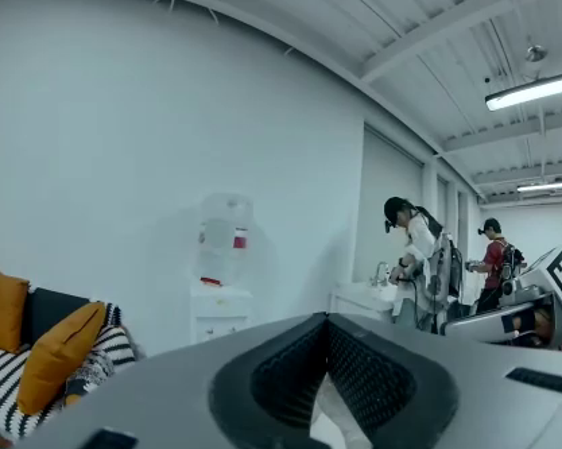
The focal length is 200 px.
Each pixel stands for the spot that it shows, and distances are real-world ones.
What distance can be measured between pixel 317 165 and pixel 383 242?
123.4 cm

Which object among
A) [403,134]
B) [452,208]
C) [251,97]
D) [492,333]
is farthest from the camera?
[452,208]

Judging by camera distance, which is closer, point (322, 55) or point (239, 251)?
point (239, 251)

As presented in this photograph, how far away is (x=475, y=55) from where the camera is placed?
96.7cm

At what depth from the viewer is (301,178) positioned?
1.548m

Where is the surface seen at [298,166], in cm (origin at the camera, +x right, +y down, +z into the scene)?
(12.7, -45.0, 153.9)

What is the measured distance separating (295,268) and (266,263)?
23.7 cm

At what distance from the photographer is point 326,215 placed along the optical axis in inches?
64.54

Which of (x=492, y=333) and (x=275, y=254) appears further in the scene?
(x=275, y=254)

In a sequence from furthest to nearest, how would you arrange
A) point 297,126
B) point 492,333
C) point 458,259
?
point 297,126 > point 458,259 > point 492,333

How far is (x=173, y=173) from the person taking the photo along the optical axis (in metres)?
1.185

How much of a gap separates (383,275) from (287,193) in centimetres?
119.5

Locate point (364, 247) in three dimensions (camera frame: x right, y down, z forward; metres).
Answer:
(0.855, 0.246, 1.973)

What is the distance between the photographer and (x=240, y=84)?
1.355 meters

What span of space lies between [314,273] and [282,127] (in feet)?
3.821

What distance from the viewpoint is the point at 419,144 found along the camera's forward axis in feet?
7.854

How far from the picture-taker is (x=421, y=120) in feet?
7.073

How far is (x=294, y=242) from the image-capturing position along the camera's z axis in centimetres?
150.2

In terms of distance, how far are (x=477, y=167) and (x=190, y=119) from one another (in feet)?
15.704

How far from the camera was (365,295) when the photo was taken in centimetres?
131.0

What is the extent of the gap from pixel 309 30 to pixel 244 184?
1.494 metres

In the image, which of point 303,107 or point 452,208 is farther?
point 452,208

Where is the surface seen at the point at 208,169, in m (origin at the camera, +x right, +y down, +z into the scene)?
(-0.466, -0.342, 1.270)
